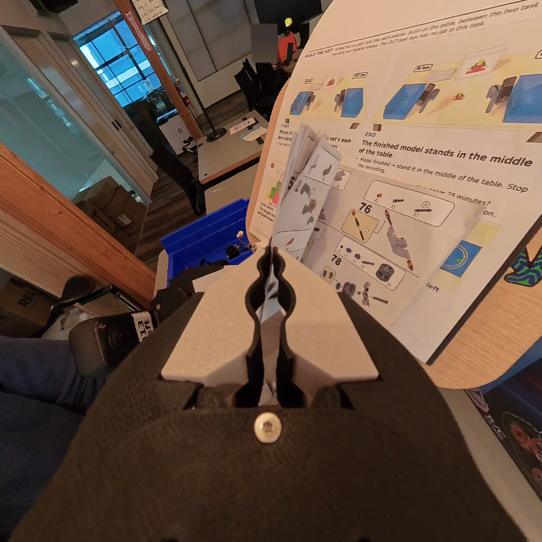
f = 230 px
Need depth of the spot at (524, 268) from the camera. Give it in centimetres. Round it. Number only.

14

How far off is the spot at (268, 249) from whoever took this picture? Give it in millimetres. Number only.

126

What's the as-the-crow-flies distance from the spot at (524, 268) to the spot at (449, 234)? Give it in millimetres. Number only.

43

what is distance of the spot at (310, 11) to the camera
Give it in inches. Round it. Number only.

192

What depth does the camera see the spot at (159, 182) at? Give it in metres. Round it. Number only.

4.86

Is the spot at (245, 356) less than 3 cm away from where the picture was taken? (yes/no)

No.

